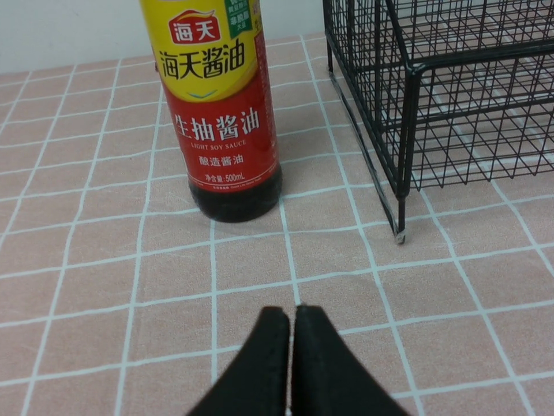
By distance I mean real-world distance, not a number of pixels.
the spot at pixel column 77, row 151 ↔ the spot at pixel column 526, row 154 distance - 34.6 cm.
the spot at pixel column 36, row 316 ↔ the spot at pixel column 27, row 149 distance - 19.1 cm.
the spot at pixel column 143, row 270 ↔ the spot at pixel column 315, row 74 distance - 26.3 cm.
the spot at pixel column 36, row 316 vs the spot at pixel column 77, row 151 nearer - The spot at pixel column 36, row 316.
